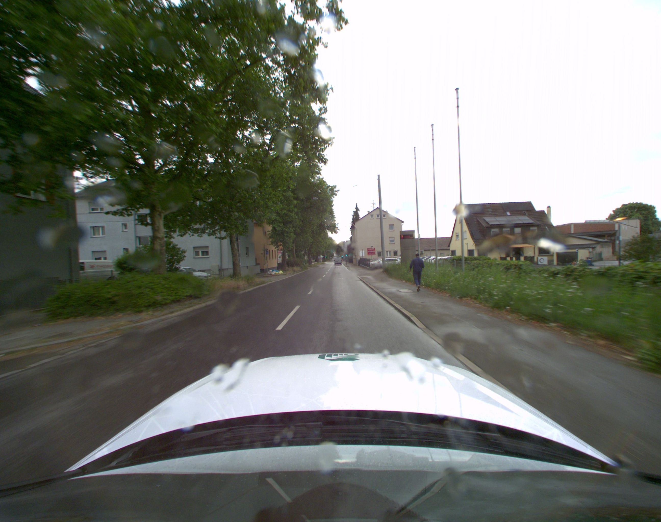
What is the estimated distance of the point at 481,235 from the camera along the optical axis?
3845cm

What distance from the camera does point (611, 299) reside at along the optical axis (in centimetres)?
516

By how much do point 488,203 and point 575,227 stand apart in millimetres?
41375

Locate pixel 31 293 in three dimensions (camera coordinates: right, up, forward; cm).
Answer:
(-1174, -130, 956)

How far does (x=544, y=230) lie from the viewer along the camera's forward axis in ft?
128

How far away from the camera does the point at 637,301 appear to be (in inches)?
179

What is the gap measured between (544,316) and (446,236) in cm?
6176

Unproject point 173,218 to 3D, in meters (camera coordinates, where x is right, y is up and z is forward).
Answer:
(-8.20, 2.04, 12.56)

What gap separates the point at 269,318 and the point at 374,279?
1208 cm

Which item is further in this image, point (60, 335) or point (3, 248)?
point (3, 248)

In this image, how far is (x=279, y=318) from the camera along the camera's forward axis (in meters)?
6.73

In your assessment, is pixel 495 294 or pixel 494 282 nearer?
pixel 495 294

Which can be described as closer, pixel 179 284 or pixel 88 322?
pixel 88 322

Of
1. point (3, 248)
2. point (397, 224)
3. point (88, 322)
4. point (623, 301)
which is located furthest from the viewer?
point (397, 224)

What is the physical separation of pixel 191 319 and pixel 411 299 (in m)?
6.93

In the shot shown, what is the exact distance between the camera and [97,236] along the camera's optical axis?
2662 centimetres

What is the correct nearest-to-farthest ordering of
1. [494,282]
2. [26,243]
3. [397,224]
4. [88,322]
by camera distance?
1. [88,322]
2. [494,282]
3. [26,243]
4. [397,224]

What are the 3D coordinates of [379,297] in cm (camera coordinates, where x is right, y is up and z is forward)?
(182, -153, 1008)

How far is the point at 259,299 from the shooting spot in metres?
10.1

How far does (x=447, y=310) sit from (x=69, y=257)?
18730mm

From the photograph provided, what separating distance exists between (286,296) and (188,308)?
12.7 ft

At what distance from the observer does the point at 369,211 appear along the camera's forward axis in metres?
62.8

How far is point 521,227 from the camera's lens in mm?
38741
